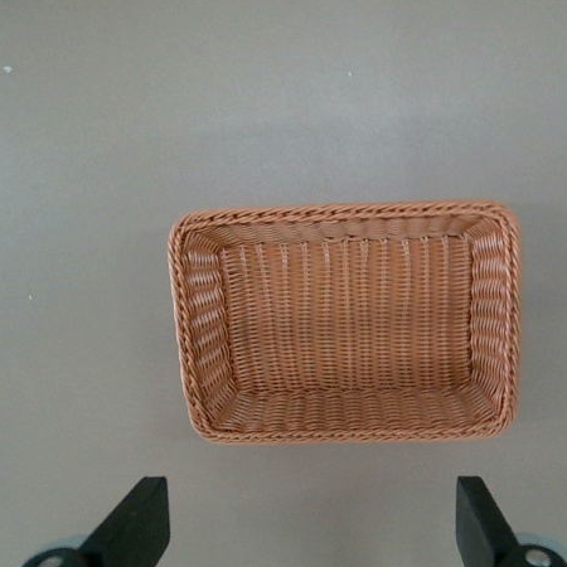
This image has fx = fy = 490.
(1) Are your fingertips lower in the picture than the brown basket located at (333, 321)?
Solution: yes
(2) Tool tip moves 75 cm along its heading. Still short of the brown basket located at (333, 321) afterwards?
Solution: no
